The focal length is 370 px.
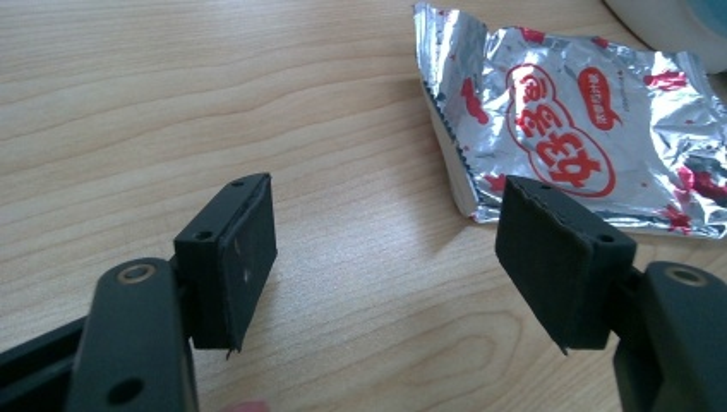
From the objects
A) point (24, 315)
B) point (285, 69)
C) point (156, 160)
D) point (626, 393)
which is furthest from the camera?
point (285, 69)

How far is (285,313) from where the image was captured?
112 mm

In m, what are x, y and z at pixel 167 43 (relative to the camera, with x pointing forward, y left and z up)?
(0.156, 0.083, 0.068)

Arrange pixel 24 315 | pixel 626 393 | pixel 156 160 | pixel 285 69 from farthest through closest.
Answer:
pixel 285 69 → pixel 156 160 → pixel 24 315 → pixel 626 393

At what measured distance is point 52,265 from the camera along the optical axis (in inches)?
4.16

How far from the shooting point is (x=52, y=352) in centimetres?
6.0

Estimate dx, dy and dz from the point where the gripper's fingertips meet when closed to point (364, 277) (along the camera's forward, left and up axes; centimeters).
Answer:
(1.4, 0.4, -2.8)

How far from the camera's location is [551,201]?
8.8 cm

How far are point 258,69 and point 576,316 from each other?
0.146 m

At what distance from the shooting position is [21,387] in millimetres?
57

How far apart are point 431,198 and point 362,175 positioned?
0.091 ft

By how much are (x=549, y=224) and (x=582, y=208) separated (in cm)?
1.0

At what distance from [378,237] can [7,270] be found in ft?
0.353

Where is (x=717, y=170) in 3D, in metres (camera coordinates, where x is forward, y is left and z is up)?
(0.169, -0.162, 0.016)

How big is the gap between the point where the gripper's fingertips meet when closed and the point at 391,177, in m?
0.037

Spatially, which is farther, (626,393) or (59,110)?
(59,110)

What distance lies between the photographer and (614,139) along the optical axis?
170 millimetres

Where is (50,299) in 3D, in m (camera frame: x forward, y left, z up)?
(0.101, 0.086, -0.026)

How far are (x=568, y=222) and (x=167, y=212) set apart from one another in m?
0.115

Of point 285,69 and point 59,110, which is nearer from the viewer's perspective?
point 59,110

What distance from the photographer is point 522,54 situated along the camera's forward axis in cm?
17.6

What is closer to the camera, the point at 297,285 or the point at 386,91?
the point at 297,285

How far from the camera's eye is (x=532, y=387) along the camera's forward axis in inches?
4.50

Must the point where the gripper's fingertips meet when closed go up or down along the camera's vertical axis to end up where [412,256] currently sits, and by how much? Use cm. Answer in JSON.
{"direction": "down", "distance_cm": 2.2}

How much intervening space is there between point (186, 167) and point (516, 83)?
5.75 inches

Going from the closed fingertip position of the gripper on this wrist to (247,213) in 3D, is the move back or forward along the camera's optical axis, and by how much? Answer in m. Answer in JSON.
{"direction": "back", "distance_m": 0.025}

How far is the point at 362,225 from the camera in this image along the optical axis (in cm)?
13.1
